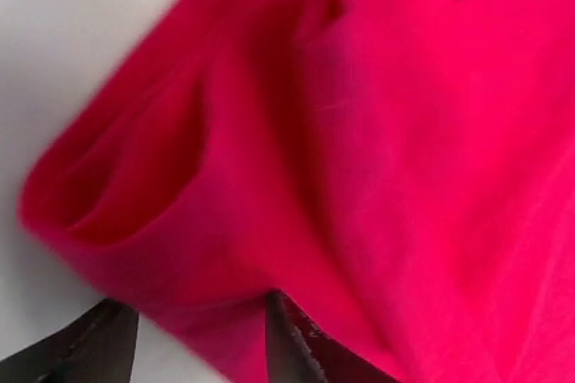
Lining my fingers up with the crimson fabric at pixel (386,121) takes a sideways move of 5.3cm right.
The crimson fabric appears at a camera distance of 15.3cm.
